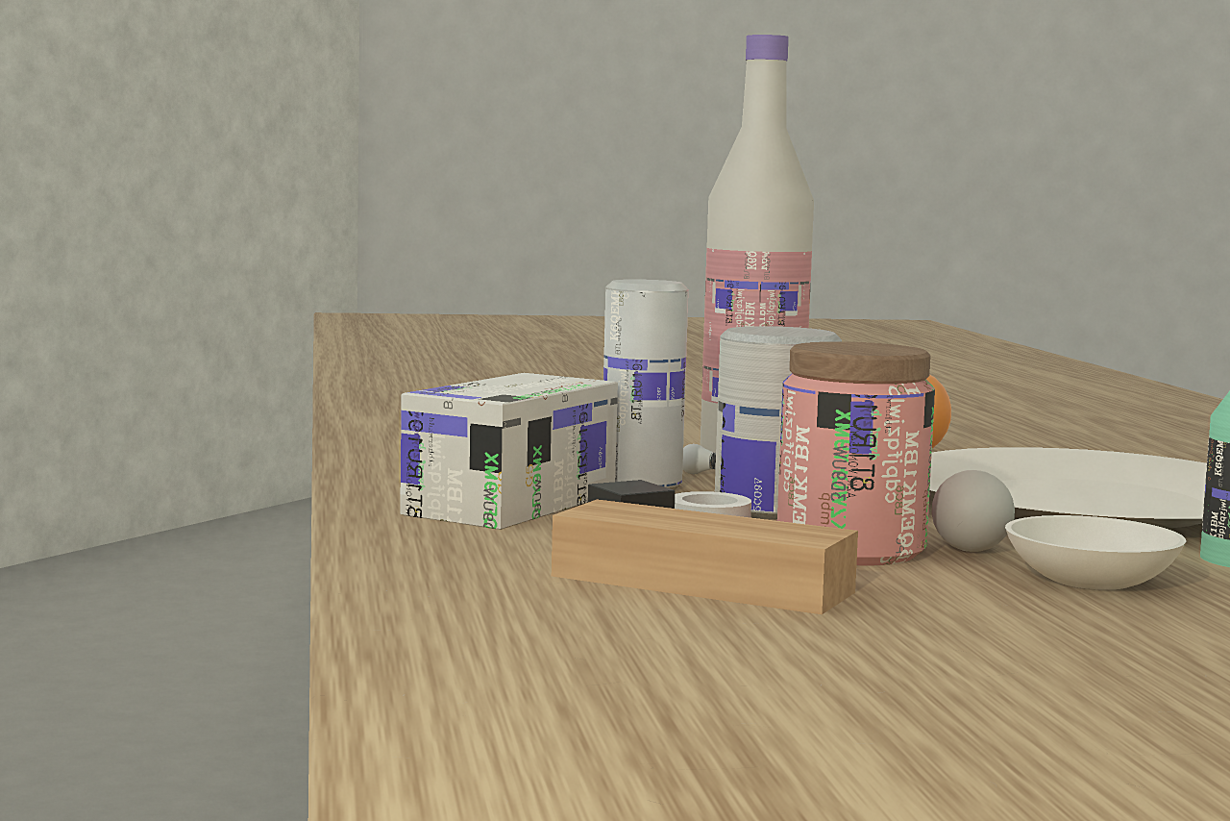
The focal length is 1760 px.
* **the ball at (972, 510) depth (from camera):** 0.955 metres
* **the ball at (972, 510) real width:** 0.044 metres
